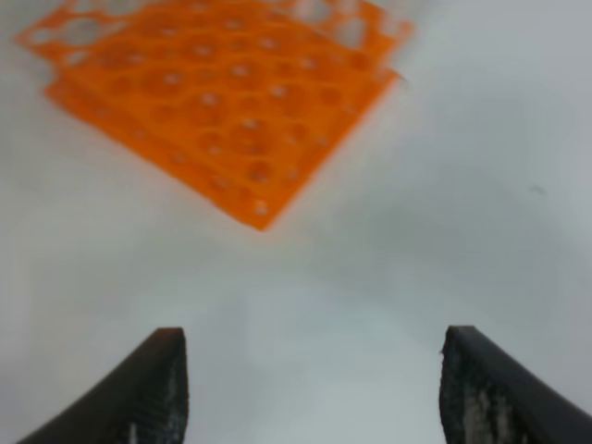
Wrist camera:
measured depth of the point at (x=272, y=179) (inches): 13
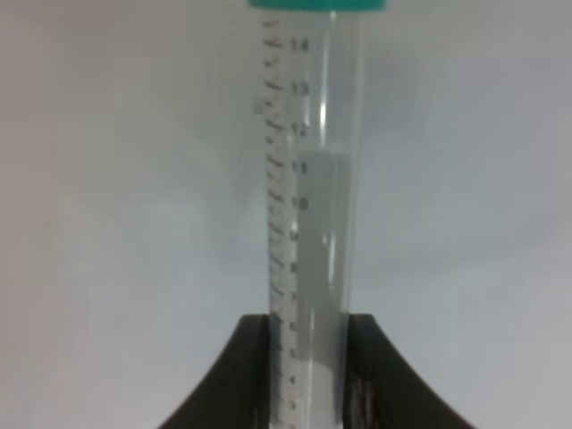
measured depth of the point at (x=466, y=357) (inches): 8
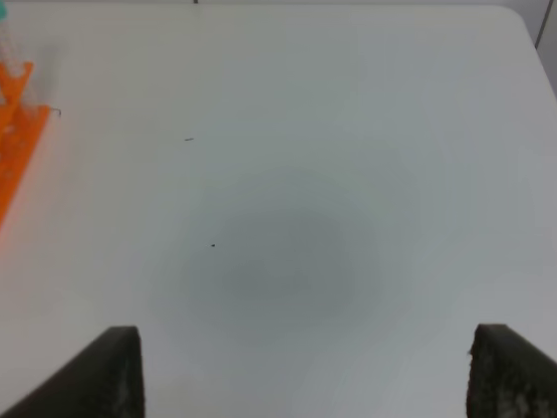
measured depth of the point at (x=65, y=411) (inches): 3
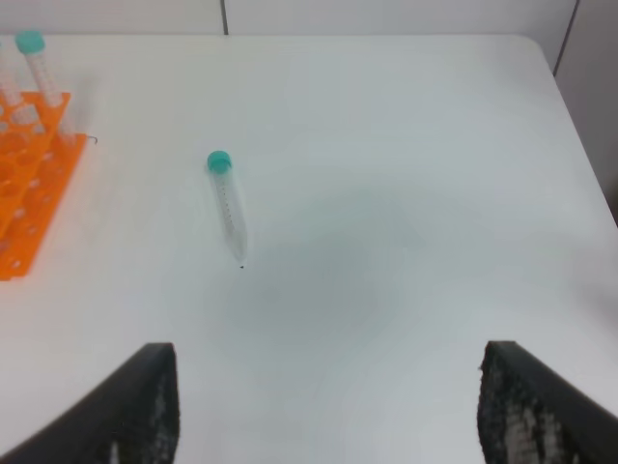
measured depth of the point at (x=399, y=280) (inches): 18
